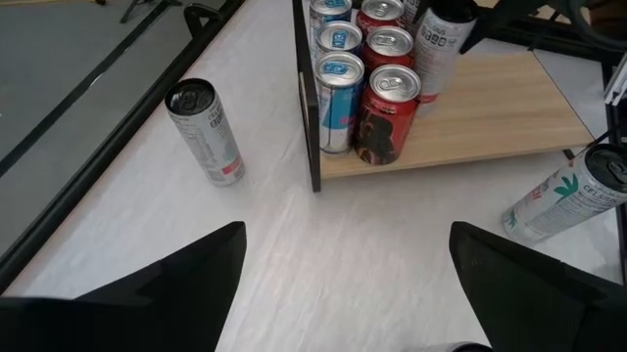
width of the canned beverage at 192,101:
0.052 m.
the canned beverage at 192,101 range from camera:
0.336 m.
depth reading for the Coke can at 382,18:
0.387 m.
